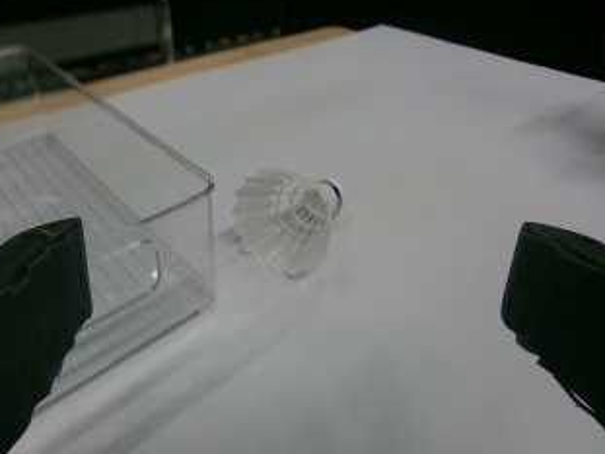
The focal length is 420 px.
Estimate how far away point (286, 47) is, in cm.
58.7
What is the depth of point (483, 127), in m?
0.42
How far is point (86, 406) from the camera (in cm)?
18.7
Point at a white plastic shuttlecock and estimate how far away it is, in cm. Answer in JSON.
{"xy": [286, 207], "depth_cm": 29.0}
